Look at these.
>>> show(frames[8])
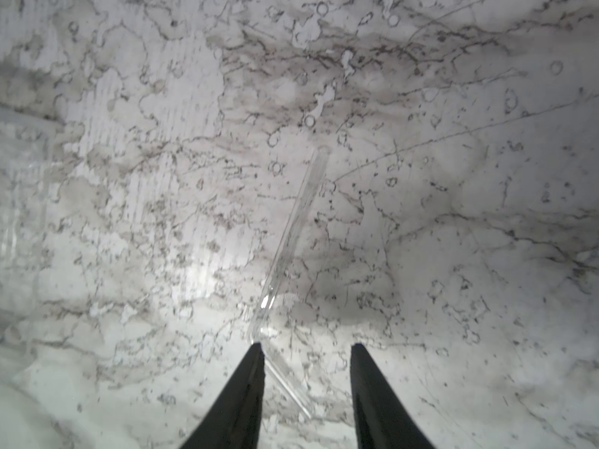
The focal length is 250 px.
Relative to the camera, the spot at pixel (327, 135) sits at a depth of 12 cm.
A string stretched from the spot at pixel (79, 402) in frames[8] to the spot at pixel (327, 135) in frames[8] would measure 20 cm.
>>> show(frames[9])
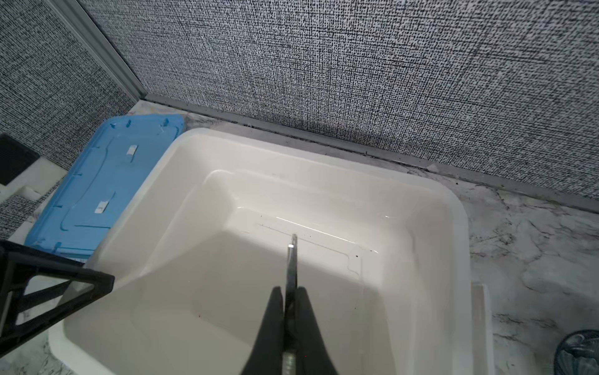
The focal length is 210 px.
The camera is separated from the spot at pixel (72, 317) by 19 cm.
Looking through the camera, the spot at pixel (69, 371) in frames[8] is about 16 cm away.
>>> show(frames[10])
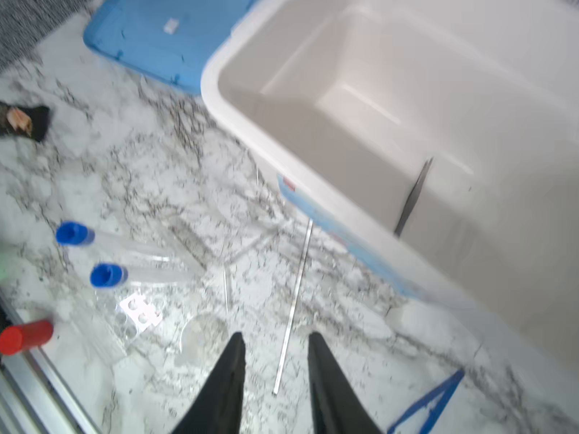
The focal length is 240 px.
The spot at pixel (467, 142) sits 31 cm from the camera.
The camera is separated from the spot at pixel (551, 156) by 26 cm.
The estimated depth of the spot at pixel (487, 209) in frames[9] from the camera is 35 cm.
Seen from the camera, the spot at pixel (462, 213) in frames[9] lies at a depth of 19 cm.
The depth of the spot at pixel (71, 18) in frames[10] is 39 cm.
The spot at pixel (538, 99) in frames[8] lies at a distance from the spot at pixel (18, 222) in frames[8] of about 27 cm.
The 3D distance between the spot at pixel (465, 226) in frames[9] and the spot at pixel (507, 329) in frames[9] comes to 22 cm.
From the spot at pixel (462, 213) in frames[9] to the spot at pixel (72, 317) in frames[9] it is 36 cm.
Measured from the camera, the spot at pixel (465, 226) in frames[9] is 18 cm away.
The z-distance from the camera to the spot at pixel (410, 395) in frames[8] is 13 cm.
